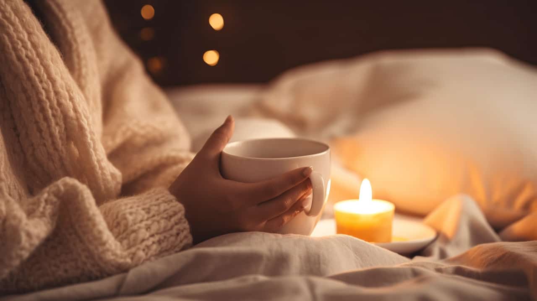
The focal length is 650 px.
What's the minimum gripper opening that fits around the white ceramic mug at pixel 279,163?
about 101 millimeters
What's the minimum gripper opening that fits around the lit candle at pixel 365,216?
about 54 millimeters
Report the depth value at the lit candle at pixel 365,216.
about 621 millimeters
